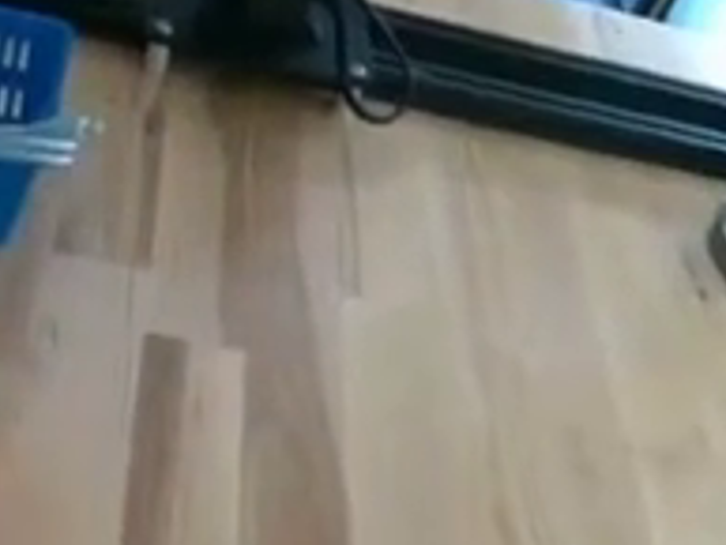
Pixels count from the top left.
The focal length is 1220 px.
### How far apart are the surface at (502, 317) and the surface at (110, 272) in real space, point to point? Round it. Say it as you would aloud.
Nineteen centimetres

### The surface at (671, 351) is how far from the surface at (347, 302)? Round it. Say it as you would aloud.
Seventeen centimetres

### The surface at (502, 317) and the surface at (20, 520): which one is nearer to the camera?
The surface at (20, 520)

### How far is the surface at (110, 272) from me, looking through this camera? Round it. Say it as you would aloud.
Fifty-four centimetres

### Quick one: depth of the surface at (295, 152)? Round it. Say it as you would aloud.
Sixty-five centimetres

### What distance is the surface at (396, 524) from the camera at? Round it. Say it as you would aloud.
Forty-eight centimetres

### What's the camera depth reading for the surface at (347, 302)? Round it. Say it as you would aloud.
Fifty-seven centimetres

